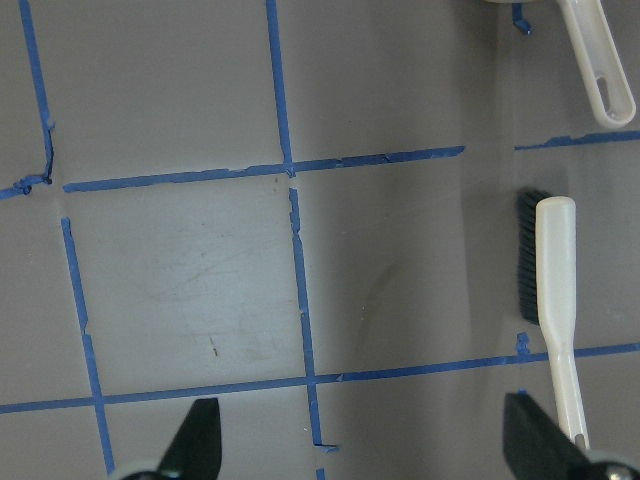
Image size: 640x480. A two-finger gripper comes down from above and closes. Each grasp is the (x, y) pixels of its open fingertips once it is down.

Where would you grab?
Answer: [[508, 303], [583, 317]]

